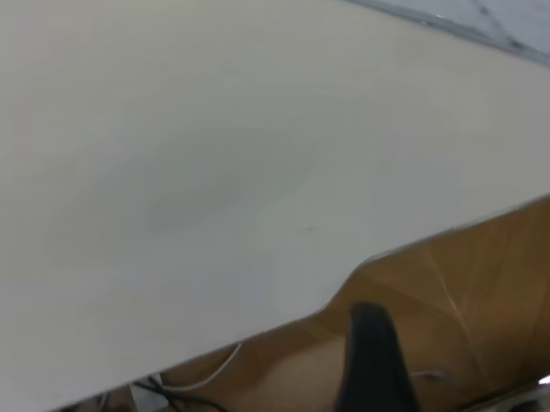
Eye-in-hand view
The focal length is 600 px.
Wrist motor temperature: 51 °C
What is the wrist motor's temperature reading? 51 °C
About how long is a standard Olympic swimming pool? 50 metres
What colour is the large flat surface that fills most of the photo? White or off-white
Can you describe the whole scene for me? A large, pale flat surface, probably a tabletop, fills most of the view, with a notch in its lower edge. Beyond that edge is a brown area with some cables and a blurry dark upright shape, and a strip of grey shows at the top right.
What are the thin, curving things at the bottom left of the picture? They look like cables, some dark and one white.
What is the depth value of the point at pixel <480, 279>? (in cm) Approximately 134.4 centimetres.
